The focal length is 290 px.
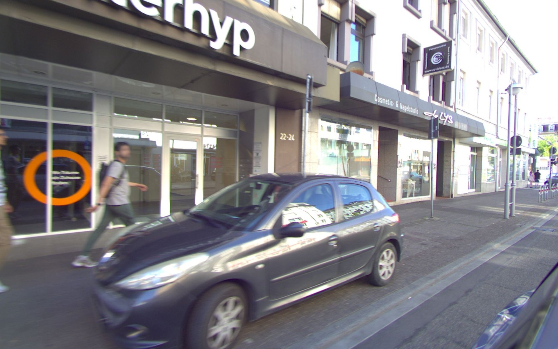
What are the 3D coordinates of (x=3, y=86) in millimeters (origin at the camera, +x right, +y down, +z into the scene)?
(-5315, -1591, 5648)

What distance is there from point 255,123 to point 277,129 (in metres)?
0.75

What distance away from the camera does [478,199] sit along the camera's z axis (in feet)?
49.4

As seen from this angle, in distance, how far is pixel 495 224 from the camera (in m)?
8.18

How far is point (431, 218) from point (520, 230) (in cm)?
209

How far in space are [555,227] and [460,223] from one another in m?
2.79

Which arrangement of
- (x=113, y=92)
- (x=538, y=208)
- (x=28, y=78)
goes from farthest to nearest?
(x=538, y=208)
(x=113, y=92)
(x=28, y=78)

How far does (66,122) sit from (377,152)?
35.6 ft

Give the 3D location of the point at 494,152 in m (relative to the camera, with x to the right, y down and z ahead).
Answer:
(15.43, -1.28, 20.32)

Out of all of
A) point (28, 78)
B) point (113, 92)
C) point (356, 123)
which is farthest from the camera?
point (356, 123)

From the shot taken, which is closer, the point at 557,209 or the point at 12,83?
the point at 12,83

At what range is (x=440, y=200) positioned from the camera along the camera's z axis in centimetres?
1332

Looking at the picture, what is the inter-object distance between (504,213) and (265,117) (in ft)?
29.7

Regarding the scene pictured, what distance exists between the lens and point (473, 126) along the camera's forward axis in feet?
42.6

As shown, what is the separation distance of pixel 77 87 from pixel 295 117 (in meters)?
5.11

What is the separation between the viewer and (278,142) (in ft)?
25.3

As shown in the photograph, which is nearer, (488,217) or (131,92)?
(131,92)

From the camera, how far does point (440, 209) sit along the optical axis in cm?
1075

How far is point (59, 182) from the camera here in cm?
590

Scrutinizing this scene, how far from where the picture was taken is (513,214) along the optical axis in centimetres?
1009

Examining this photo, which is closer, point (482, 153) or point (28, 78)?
point (28, 78)

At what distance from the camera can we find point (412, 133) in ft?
47.0

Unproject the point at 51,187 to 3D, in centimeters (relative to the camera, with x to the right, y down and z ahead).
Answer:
(-448, 31, 577)
